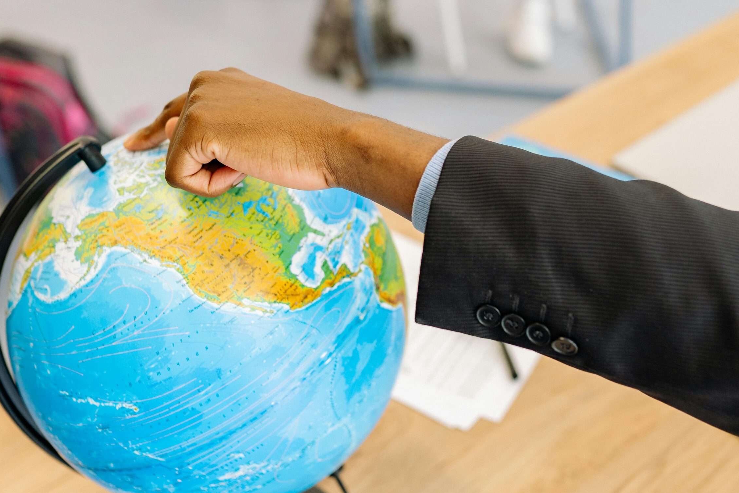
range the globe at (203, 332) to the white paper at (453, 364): 28.1 centimeters.
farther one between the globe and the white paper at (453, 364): The white paper.
